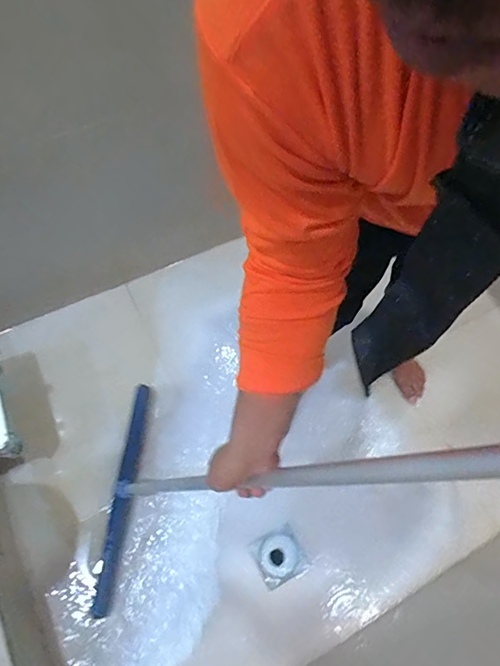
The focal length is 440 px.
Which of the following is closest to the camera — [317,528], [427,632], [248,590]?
[427,632]

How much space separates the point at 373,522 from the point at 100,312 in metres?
1.028

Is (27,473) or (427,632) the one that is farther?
(27,473)

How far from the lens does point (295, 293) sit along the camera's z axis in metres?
0.435

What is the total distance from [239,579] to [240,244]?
98.1 cm

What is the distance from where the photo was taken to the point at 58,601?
1.054m

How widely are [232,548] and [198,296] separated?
741mm

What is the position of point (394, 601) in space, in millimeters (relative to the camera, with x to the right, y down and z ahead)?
(357, 663, 1082)

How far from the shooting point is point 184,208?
4.275 feet

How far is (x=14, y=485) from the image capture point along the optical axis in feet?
3.808

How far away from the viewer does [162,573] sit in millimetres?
1086

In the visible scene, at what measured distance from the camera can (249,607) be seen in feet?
3.476

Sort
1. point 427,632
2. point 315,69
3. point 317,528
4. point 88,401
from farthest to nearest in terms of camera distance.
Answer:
point 88,401 → point 317,528 → point 427,632 → point 315,69

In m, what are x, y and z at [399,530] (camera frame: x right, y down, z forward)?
(0.400, 0.531, 1.178)

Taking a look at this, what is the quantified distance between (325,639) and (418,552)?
32.0 centimetres

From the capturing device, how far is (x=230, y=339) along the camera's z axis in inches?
53.66

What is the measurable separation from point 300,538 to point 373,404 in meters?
0.426

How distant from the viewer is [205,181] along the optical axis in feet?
4.268

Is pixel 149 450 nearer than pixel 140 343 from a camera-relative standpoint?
Yes

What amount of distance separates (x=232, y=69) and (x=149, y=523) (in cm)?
111.8

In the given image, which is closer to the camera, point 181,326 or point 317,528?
point 317,528

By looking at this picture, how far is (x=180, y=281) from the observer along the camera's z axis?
1447 millimetres

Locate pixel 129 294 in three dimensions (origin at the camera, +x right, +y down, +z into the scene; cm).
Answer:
(-39.4, -12.7, 142.9)
